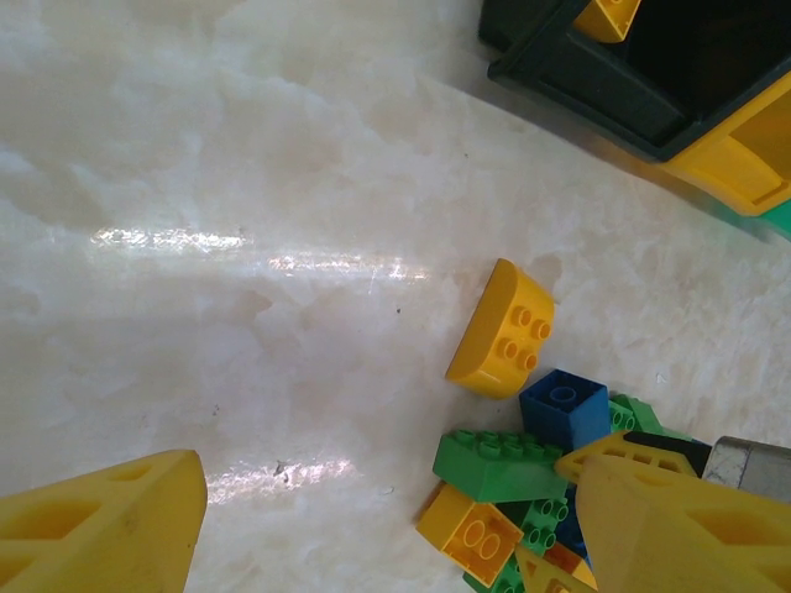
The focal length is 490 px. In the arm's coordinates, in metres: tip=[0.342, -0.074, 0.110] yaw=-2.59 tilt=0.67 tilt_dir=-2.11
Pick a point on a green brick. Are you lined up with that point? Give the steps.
Green brick: at (492, 466)
Going straight down, the gripper lands at: (234, 360)
Offset right in the picture ≈ 0.099 m
Offset up in the picture ≈ -0.056 m
Picture right, in the arm's axes = (cos(yaw), sin(yaw)) = (cos(-2.59), sin(-2.59)) = (-0.852, -0.524)
Picture up, in the arm's axes = (-sin(yaw), cos(yaw)) = (0.524, -0.852)
Move = offset right × picture right + offset up × picture up = 0.099 × (-0.852, -0.524) + (-0.056) × (0.524, -0.852) = (-0.114, -0.004) m
Goal = tip + move = (0.342, -0.074) + (-0.114, -0.004) = (0.228, -0.078) m
Distance to move = √((-0.114)² + (-0.004)²) = 0.114 m
Lined up (within 0.02 m)? 0.114 ≥ 0.02, so no
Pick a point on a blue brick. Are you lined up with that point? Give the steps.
Blue brick: at (564, 407)
Going straight down, the gripper lands at: (234, 360)
Offset right in the picture ≈ 0.160 m
Offset up in the picture ≈ -0.046 m
Picture right, in the arm's axes = (cos(yaw), sin(yaw)) = (cos(-2.59), sin(-2.59)) = (-0.852, -0.524)
Picture up, in the arm's axes = (-sin(yaw), cos(yaw)) = (0.524, -0.852)
Move = offset right × picture right + offset up × picture up = 0.160 × (-0.852, -0.524) + (-0.046) × (0.524, -0.852) = (-0.160, -0.045) m
Goal = tip + move = (0.342, -0.074) + (-0.160, -0.045) = (0.182, -0.119) m
Distance to move = √((-0.160)² + (-0.045)²) = 0.166 m
Lined up (within 0.02 m)? 0.166 ≥ 0.02, so no
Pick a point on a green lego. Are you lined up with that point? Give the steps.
Green lego: at (537, 518)
Going straight down, the gripper lands at: (234, 360)
Offset right in the picture ≈ 0.149 m
Offset up in the picture ≈ -0.106 m
Picture right, in the arm's axes = (cos(yaw), sin(yaw)) = (cos(-2.59), sin(-2.59)) = (-0.852, -0.524)
Picture up, in the arm's axes = (-sin(yaw), cos(yaw)) = (0.524, -0.852)
Move = offset right × picture right + offset up × picture up = 0.149 × (-0.852, -0.524) + (-0.106) × (0.524, -0.852) = (-0.182, 0.012) m
Goal = tip + move = (0.342, -0.074) + (-0.182, 0.012) = (0.160, -0.062) m
Distance to move = √((-0.182)² + 0.012²) = 0.182 m
Lined up (within 0.02 m)? 0.182 ≥ 0.02, so no
